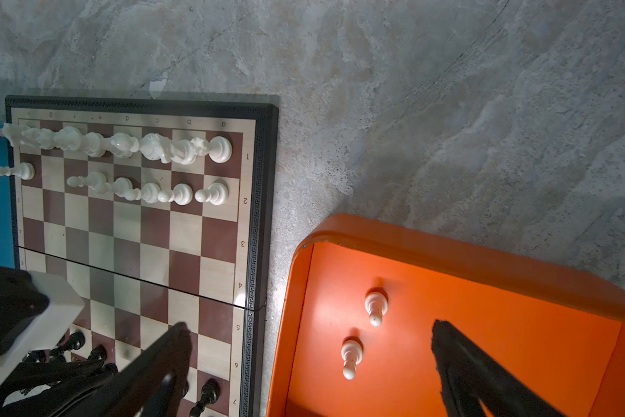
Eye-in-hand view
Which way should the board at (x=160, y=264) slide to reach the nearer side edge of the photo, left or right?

Left

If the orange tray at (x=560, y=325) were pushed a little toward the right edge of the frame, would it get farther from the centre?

Yes

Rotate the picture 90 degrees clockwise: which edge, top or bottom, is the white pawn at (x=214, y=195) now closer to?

Top

